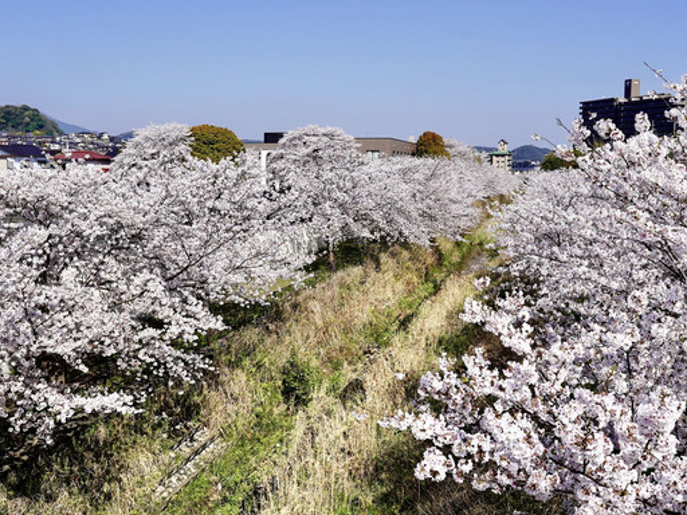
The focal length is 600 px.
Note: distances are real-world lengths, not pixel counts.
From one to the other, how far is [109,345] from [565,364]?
6993mm

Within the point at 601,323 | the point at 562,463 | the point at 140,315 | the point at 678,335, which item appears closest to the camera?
the point at 562,463

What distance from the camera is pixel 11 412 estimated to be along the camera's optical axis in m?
8.08

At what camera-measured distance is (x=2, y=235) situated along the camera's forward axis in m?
8.70

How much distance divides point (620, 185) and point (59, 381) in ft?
25.7

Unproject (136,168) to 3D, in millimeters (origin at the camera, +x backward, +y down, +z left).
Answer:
(-11559, -1736, 4033)

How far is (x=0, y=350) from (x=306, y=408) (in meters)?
4.40

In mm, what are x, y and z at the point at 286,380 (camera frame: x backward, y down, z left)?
(-10610, 2161, 1014)

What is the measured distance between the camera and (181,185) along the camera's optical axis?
10.5 meters

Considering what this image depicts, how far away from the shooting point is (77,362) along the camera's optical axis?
8.44m

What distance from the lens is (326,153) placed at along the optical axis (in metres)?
24.8

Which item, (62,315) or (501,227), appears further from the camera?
(501,227)

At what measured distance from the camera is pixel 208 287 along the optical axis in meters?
10.9

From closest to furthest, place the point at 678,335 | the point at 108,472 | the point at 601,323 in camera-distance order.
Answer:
1. the point at 678,335
2. the point at 601,323
3. the point at 108,472

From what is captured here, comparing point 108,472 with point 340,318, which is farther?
point 340,318

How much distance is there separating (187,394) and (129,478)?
8.15 ft

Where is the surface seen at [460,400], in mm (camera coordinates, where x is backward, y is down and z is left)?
(-3984, 941, -772)

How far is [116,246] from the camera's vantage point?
10.2 meters

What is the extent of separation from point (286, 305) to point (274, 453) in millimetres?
7017

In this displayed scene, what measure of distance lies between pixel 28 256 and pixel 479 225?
2962 cm

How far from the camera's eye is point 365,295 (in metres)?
16.1

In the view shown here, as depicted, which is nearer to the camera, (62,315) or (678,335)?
(678,335)

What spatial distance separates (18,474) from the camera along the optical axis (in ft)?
24.5
